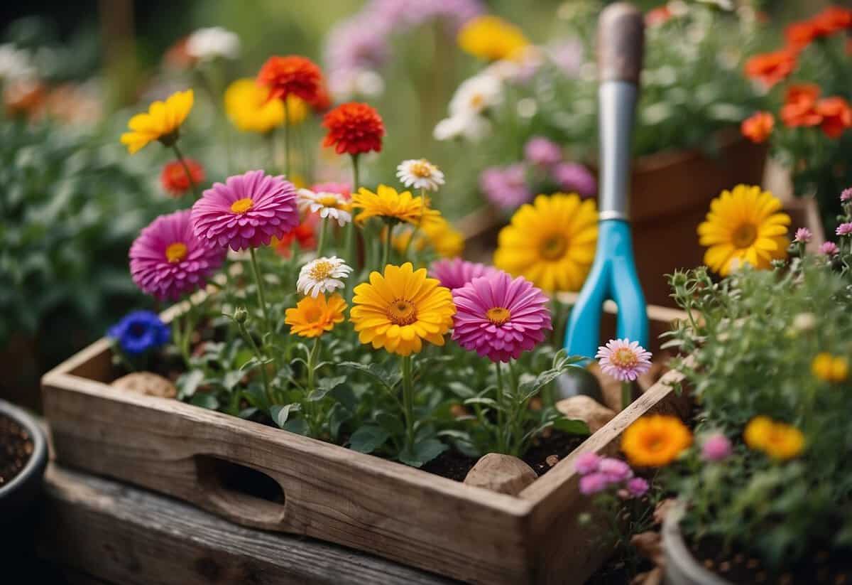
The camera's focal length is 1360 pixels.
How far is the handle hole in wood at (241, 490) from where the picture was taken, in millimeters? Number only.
1118
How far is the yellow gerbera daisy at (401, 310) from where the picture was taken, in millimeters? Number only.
955
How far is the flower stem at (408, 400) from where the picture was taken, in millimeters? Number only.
1004
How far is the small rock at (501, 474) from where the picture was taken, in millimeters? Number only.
946
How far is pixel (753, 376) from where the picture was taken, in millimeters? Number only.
889
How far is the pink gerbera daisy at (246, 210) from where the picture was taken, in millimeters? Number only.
980
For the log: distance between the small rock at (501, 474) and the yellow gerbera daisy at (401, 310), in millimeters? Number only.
134
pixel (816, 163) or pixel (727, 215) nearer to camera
pixel (727, 215)
